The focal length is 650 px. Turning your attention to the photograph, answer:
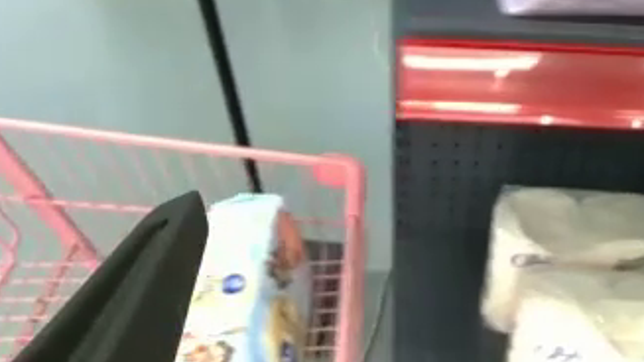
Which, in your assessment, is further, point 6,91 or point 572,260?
point 6,91

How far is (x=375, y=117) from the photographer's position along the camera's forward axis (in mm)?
1774

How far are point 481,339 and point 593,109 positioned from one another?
416 millimetres

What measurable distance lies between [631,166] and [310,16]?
5.181 ft

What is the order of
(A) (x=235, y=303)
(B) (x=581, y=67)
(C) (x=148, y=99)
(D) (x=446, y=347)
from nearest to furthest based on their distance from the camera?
(B) (x=581, y=67)
(A) (x=235, y=303)
(D) (x=446, y=347)
(C) (x=148, y=99)

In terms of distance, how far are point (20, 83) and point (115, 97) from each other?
288 millimetres

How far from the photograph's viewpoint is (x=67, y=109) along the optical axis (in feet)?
6.220

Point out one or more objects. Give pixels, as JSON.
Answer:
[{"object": "cart", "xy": [77, 138]}]

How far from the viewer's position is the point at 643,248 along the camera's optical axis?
556 mm

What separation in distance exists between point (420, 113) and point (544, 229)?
28.4cm

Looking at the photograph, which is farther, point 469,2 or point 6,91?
point 6,91

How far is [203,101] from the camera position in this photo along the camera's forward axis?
6.167 ft

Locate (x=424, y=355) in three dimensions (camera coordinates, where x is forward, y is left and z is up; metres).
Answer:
(0.667, -0.108, -0.183)

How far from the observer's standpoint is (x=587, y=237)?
21.91 inches

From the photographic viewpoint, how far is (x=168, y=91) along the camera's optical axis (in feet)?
6.302

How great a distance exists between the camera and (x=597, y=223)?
56.7 cm

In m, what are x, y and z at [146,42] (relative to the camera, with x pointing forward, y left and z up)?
(2.112, 0.516, 0.410)

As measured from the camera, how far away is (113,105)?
189.9cm
